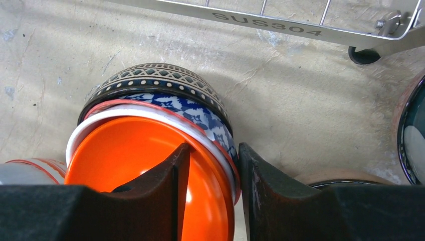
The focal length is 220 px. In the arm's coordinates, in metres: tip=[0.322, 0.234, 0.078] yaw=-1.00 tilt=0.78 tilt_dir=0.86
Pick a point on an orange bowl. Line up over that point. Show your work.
Orange bowl: pixel (125, 171)
Going straight down, the gripper lands at: (214, 146)
Gap right in the picture ≈ -0.062 m
Gap up in the picture ≈ -0.020 m
Picture right, in the arm's axes = (cos(yaw), sin(yaw)) = (cos(-1.00), sin(-1.00)) = (0.540, -0.841)
Picture up, in the arm's axes = (-sin(yaw), cos(yaw)) = (0.841, 0.540)
Move = gap right × picture right + gap up × picture up = -0.062 × (0.540, -0.841) + (-0.020) × (0.841, 0.540) = (-0.050, 0.041) m
Target = tip + move = (0.322, 0.234) + (-0.050, 0.041) = (0.272, 0.275) m
Length of the move = √((-0.050)² + 0.041²) = 0.065 m
Lined up before the move (within 0.02 m)? 0.065 ≥ 0.02, so no
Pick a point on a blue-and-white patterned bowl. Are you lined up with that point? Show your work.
Blue-and-white patterned bowl: pixel (200, 113)
Going straight down, the gripper lands at: (214, 146)
Gap right in the picture ≈ -0.002 m
Gap up in the picture ≈ 0.024 m
Picture right, in the arm's axes = (cos(yaw), sin(yaw)) = (cos(-1.00), sin(-1.00)) = (0.540, -0.841)
Picture up, in the arm's axes = (-sin(yaw), cos(yaw)) = (0.841, 0.540)
Move = gap right × picture right + gap up × picture up = -0.002 × (0.540, -0.841) + 0.024 × (0.841, 0.540) = (0.019, 0.015) m
Target = tip + move = (0.322, 0.234) + (0.019, 0.015) = (0.341, 0.249) m
Length of the move = √(0.019² + 0.015²) = 0.024 m
Lined up (within 0.02 m)? 0.024 ≥ 0.02, so no
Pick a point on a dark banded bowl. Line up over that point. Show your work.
Dark banded bowl: pixel (155, 75)
Going straight down, the gripper lands at: (214, 146)
Gap right in the picture ≈ -0.032 m
Gap up in the picture ≈ 0.047 m
Picture right, in the arm's axes = (cos(yaw), sin(yaw)) = (cos(-1.00), sin(-1.00)) = (0.540, -0.841)
Picture up, in the arm's axes = (-sin(yaw), cos(yaw)) = (0.841, 0.540)
Move = gap right × picture right + gap up × picture up = -0.032 × (0.540, -0.841) + 0.047 × (0.841, 0.540) = (0.022, 0.052) m
Target = tip + move = (0.322, 0.234) + (0.022, 0.052) = (0.344, 0.286) m
Length of the move = √(0.022² + 0.052²) = 0.056 m
Lined up before the move (within 0.02 m)? 0.056 ≥ 0.02, so no
